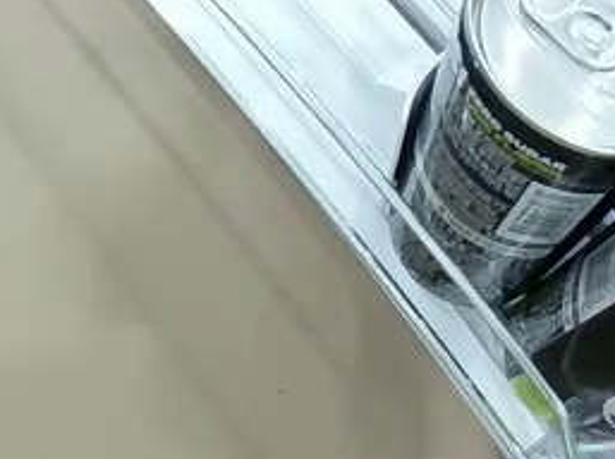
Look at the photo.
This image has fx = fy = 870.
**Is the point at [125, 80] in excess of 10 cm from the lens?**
yep

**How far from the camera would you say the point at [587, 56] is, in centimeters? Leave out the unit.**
16.1

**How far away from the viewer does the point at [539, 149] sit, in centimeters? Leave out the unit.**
16.1

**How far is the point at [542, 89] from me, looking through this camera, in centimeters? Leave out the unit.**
15.9

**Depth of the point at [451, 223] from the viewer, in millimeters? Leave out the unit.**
213

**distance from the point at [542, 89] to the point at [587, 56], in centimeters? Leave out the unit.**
1.3

